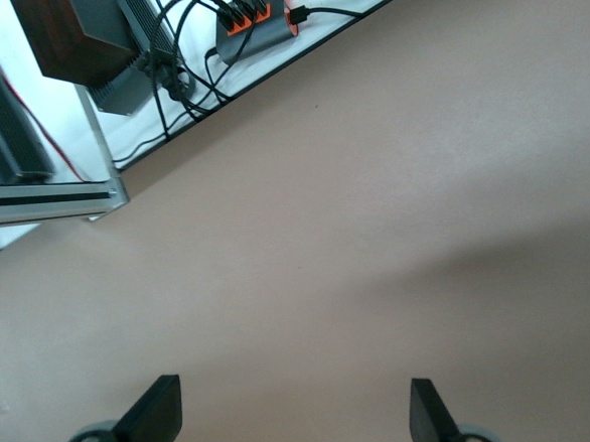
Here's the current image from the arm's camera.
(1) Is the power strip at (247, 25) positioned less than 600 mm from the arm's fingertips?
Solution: Yes
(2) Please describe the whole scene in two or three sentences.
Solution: A plain beige surface fills most of the view, with two black gripper fingers poking in at the bottom edge. At the upper left there is a white surface holding dark ribbed objects, a metal frame piece, and a grey and orange device with black cables plugged into it. A soft shadow falls across the right side of the beige surface.
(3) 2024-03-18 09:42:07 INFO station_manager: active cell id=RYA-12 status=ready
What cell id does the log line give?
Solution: The cell id in the log line is RYA-12.
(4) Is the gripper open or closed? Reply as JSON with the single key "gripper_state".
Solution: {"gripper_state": "open"}
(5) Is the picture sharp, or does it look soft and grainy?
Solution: It looks somewhat soft and grainy.
